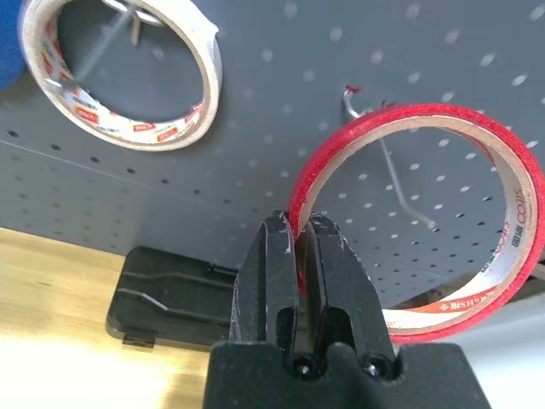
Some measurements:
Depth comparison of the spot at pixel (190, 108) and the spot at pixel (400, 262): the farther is the spot at pixel (400, 262).
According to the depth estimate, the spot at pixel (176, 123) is 20 cm from the camera.
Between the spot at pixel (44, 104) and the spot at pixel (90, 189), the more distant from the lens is the spot at pixel (90, 189).
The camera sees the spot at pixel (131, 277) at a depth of 31 cm.
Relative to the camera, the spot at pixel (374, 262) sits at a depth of 33 cm.
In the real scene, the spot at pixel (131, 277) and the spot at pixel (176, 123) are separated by 17 cm, point to point.
